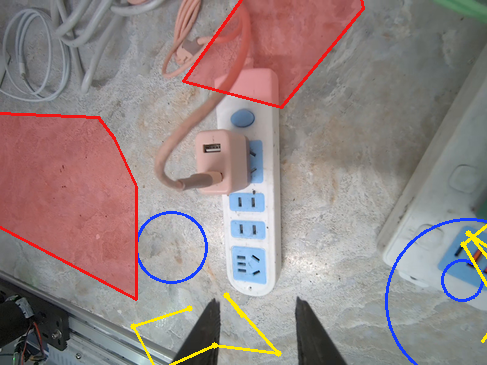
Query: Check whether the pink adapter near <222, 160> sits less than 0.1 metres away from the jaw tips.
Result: Yes.
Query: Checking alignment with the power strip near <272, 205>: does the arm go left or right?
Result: right
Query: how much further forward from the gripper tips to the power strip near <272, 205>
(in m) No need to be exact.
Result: 0.10
